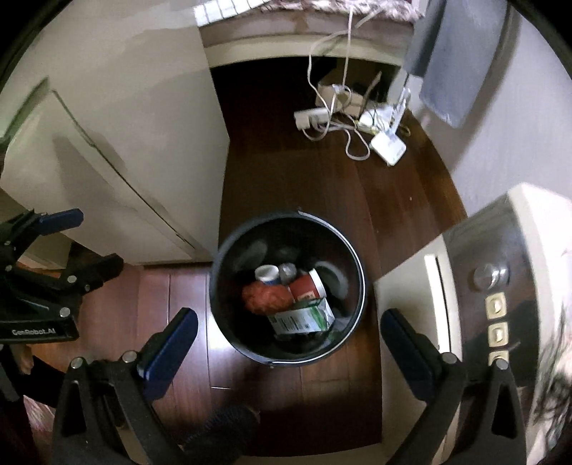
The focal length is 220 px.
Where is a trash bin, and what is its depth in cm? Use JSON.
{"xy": [299, 238], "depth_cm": 41.9}
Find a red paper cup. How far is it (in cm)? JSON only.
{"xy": [306, 288], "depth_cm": 49.3}
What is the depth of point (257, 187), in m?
0.669
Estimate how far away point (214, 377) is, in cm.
47.6
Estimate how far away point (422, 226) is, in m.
0.603
